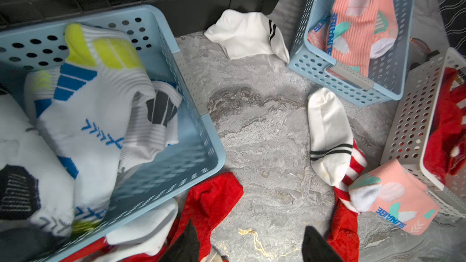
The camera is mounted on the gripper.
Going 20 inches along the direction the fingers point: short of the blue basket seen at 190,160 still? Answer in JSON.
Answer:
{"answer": false}
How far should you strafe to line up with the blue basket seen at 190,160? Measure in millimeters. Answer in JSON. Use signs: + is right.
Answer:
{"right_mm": -95}
